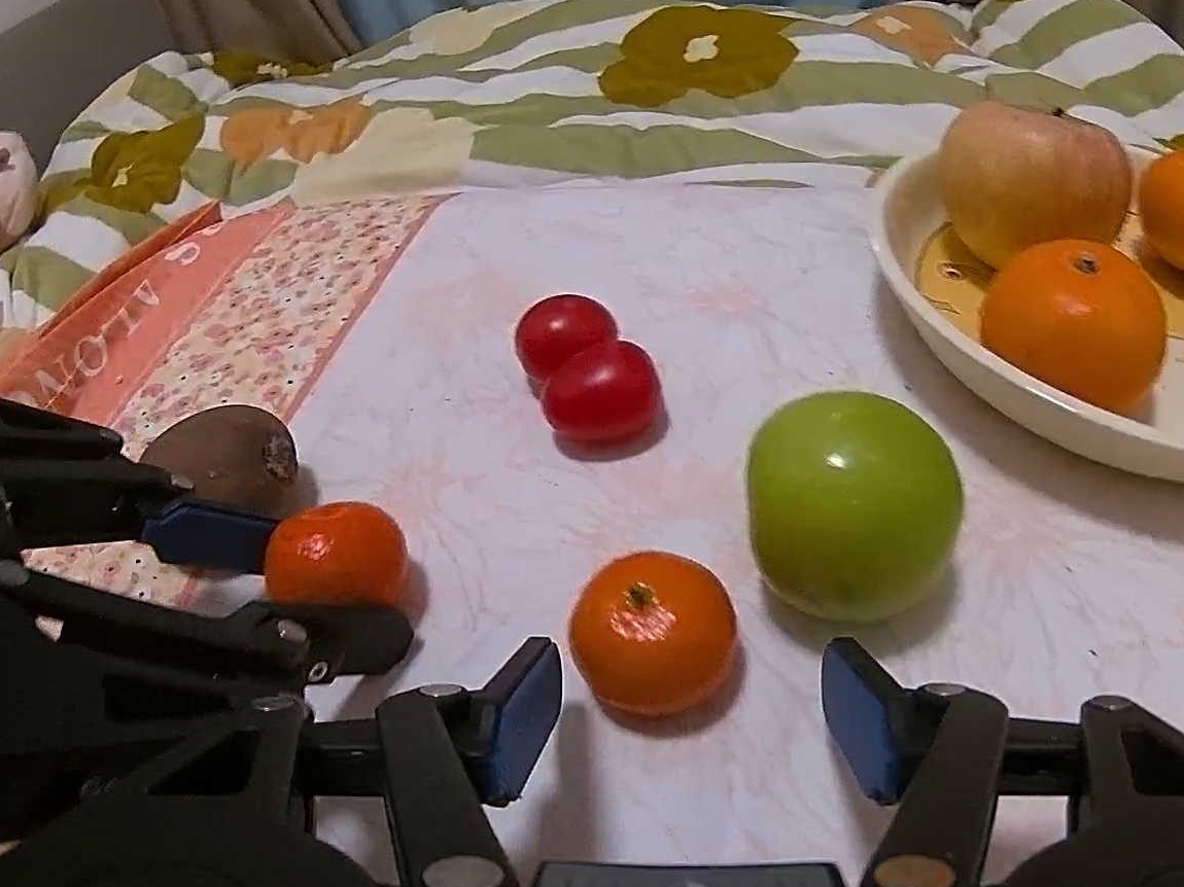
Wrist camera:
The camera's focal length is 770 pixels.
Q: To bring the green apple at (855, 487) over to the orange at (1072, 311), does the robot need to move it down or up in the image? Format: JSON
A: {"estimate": "up"}
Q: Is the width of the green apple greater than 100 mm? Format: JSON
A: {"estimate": false}
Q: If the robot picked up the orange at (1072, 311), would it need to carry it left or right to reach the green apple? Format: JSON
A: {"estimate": "left"}
